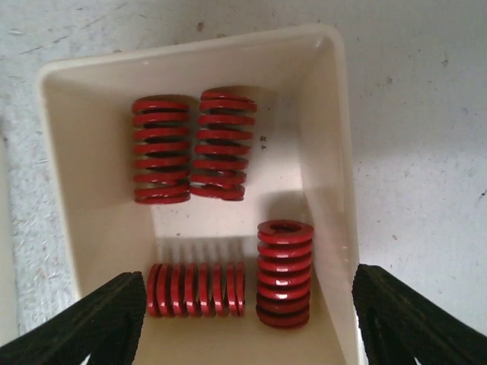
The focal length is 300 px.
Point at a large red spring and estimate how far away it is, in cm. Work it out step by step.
Pixel: (284, 247)
Opposite edges: (283, 327), (285, 220)
Size in the image = sqrt((285 - 283)^2 + (327 - 220)^2) = 107 px
Actual size: about 5.6 cm
Depth = focal length * actual size / size in the image = 300 * 5.6 / 107 = 15.7 cm
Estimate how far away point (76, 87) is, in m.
0.12
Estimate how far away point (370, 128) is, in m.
0.17
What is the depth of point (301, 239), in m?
0.15
